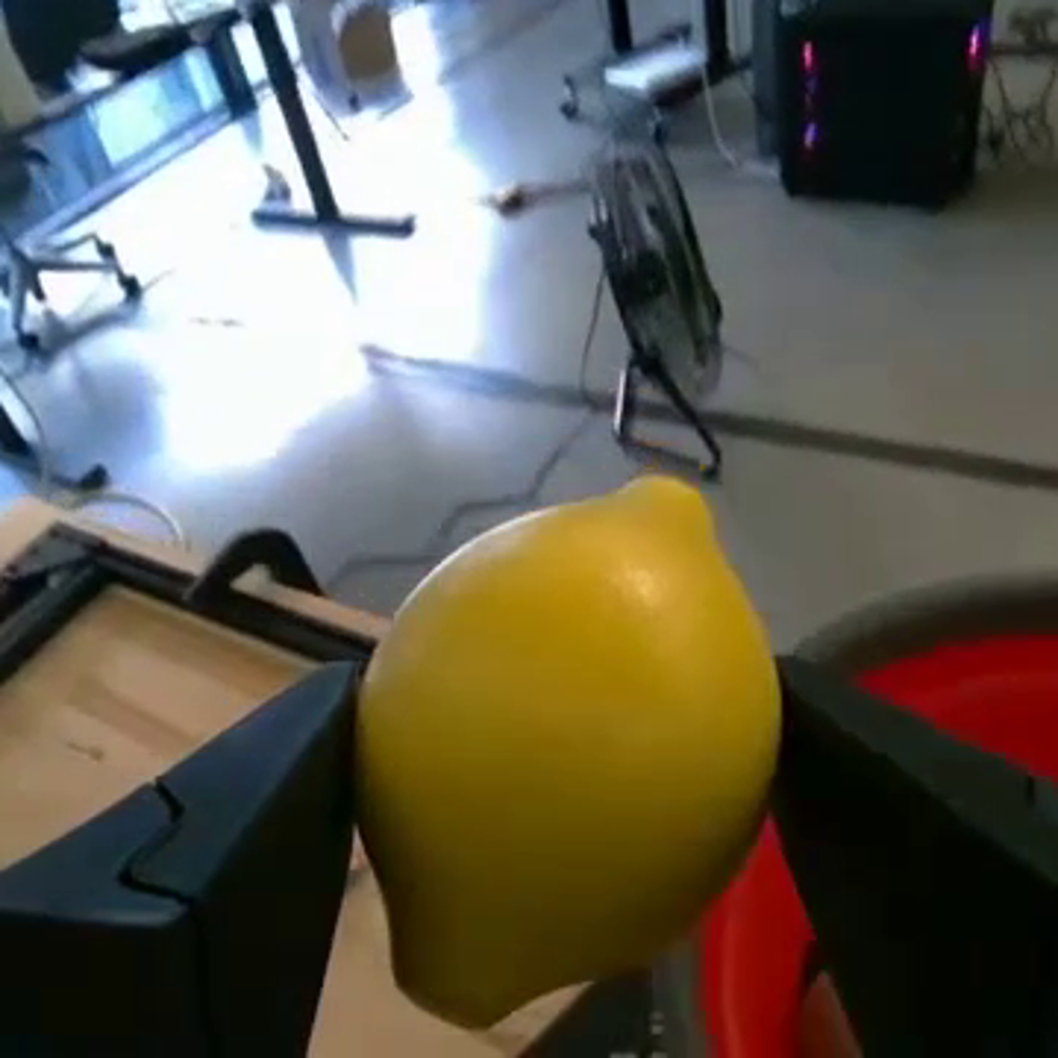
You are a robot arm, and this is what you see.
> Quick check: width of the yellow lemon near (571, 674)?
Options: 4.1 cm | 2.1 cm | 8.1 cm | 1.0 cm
4.1 cm
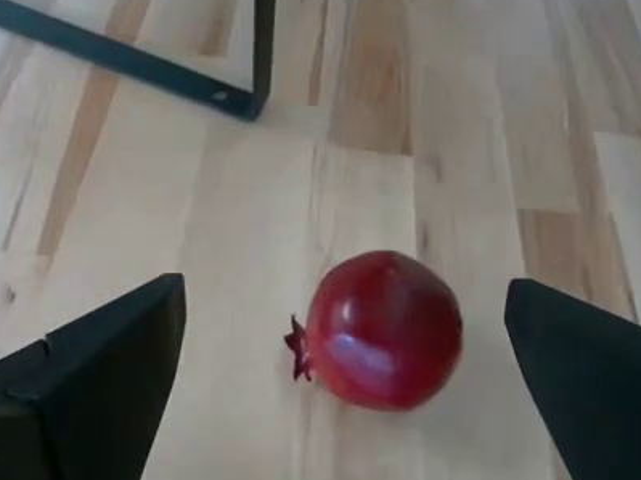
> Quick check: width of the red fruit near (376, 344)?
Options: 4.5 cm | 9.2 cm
4.5 cm
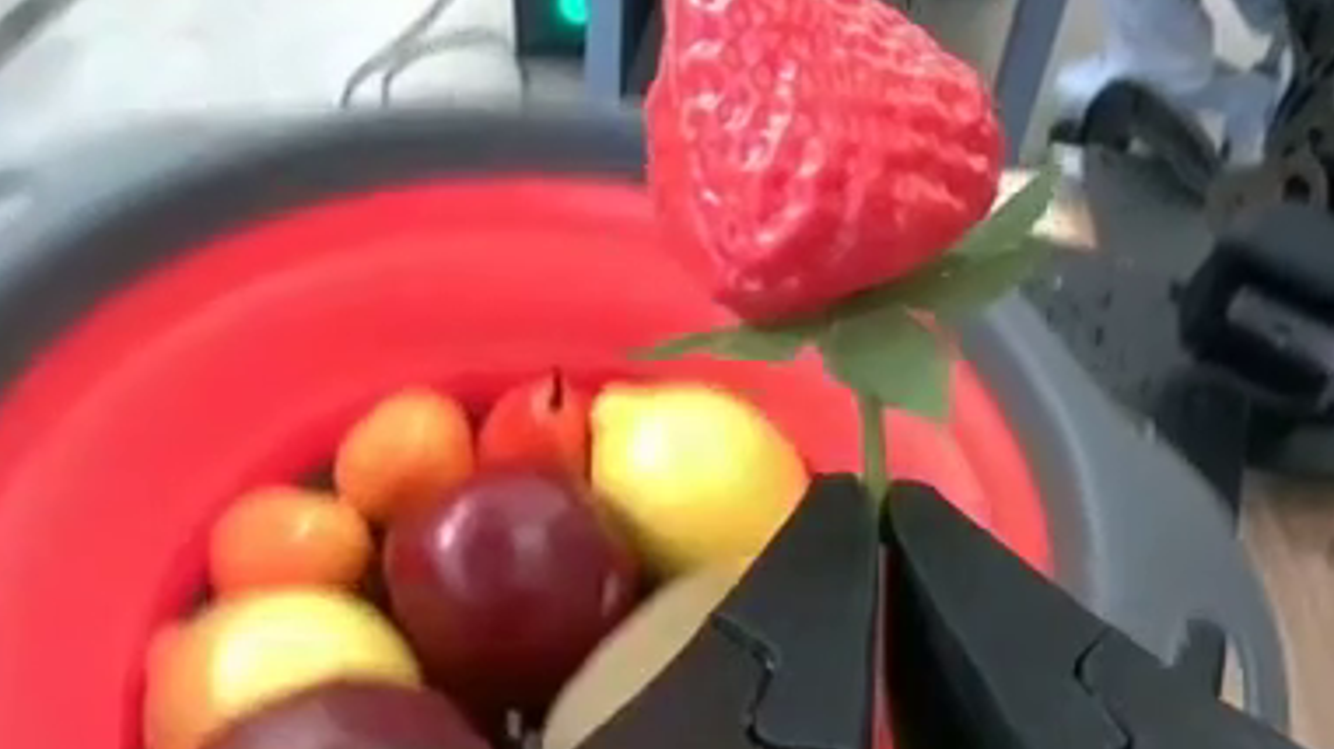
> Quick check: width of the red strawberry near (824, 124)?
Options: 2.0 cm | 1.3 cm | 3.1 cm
3.1 cm
